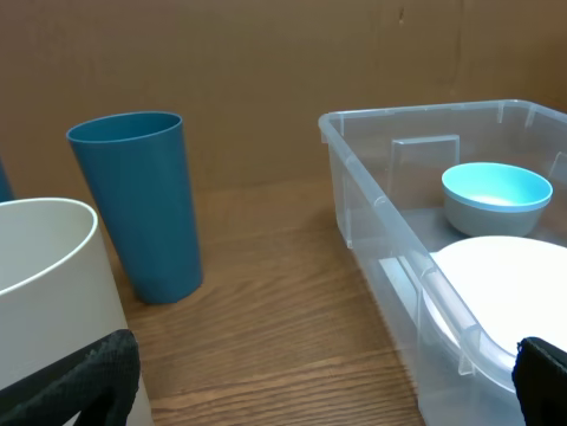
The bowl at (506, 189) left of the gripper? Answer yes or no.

No.

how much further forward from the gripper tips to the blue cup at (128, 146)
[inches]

8.4 inches more.

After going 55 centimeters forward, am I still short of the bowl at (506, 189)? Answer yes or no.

No.

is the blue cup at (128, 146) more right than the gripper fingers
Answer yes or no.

No.

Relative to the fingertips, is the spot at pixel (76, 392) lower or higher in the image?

In the image, the spot at pixel (76, 392) appears lower than the fingertips.

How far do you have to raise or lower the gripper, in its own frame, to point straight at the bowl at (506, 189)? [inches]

The gripper should go 4.0 inches down.

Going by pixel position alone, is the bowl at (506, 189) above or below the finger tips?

In the 2D image, the bowl at (506, 189) is above the finger tips.

